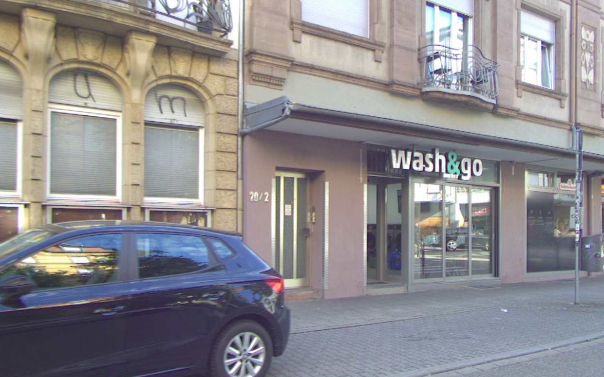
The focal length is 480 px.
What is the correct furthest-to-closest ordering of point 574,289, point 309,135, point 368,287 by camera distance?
point 574,289
point 368,287
point 309,135

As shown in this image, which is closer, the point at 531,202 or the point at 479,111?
the point at 479,111

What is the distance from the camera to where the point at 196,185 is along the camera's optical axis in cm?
826

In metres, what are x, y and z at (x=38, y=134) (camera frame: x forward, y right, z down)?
(6.64, -3.76, -0.75)

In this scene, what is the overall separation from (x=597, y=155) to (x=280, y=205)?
29.6ft

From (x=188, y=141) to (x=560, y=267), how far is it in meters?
11.1

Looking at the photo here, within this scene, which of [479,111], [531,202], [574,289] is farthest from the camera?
[531,202]

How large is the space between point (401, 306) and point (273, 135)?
12.0ft

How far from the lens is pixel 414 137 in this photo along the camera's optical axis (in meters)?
9.73

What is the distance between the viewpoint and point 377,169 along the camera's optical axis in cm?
1018

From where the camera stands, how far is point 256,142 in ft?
27.7

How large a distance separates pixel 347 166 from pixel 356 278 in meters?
2.16

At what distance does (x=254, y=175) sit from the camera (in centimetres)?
839

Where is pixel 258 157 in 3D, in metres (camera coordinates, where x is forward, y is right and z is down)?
(8.44, -0.78, -0.52)

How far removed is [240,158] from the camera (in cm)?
838

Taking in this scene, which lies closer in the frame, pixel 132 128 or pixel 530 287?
pixel 132 128

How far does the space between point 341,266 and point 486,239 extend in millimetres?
4905

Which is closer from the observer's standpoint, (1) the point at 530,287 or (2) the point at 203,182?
(2) the point at 203,182

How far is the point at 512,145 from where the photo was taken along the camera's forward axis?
11034 millimetres

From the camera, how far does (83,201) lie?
6.82 meters

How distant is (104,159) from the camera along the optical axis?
7435 mm

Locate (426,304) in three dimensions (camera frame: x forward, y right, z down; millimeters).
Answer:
(8527, 2191, 1971)

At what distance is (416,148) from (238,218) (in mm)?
4567
